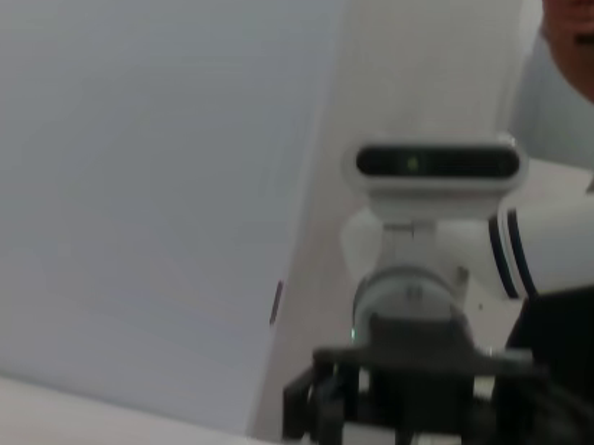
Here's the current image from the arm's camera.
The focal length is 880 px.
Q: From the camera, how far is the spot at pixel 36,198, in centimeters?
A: ~81.7 centimeters
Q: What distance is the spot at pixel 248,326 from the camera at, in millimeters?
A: ~831 millimeters
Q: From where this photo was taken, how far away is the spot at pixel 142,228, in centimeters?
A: ~82.0 centimeters
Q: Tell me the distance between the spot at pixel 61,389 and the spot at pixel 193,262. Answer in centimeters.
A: ~17.5 centimeters
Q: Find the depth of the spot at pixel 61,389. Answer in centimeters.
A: ~83.1 centimeters
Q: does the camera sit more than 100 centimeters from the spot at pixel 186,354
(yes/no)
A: no
